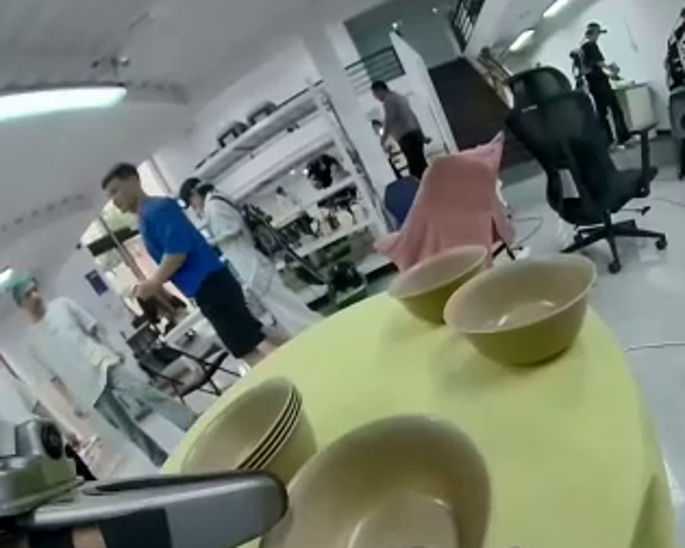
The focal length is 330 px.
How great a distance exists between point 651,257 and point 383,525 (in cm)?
212.7

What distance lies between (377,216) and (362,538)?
340.6 centimetres

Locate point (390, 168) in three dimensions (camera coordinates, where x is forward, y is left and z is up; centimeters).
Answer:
(381.1, -47.5, 117.1)

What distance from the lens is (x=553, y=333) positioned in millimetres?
175

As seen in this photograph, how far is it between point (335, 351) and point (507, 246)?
62.09 inches

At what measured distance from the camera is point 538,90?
52.06 inches

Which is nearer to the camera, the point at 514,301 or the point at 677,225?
the point at 514,301

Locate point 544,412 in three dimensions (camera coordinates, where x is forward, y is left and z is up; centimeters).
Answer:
(15.9, -11.9, -7.9)

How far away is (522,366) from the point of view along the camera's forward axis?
0.21 m

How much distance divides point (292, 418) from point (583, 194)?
1.79m

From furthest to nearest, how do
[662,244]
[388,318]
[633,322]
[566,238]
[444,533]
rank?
[566,238] > [662,244] > [633,322] > [388,318] > [444,533]

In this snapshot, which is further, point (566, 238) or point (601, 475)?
point (566, 238)

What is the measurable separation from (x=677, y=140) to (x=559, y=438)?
4045mm

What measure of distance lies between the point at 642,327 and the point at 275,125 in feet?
11.69

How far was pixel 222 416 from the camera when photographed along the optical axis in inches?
11.39

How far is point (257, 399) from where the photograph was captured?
0.931 feet

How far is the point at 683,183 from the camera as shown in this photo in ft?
7.06

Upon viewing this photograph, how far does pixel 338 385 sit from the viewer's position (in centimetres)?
35.6

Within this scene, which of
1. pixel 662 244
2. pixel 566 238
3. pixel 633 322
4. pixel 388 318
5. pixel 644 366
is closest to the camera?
pixel 388 318

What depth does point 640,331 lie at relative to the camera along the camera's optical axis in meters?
0.98

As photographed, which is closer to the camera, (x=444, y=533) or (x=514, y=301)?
(x=444, y=533)

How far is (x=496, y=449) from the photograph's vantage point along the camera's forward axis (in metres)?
0.16

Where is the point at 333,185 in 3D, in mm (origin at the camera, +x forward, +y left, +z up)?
(3425, 101, 843)
